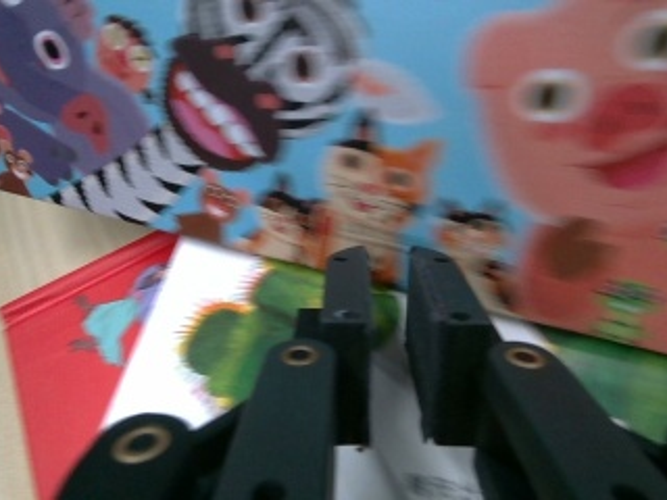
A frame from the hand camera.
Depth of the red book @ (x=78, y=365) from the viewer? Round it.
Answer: 0.13 metres
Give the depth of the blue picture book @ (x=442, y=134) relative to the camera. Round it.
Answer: 0.09 metres
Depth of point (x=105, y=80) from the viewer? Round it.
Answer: 0.11 metres
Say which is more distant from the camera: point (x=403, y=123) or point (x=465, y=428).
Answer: point (x=403, y=123)
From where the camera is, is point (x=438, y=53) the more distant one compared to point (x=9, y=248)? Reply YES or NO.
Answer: NO
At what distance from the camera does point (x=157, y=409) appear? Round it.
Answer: 0.11 metres
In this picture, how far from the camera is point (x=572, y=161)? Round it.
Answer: 0.09 metres
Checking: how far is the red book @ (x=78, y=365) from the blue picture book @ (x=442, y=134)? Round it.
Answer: 0.12 metres
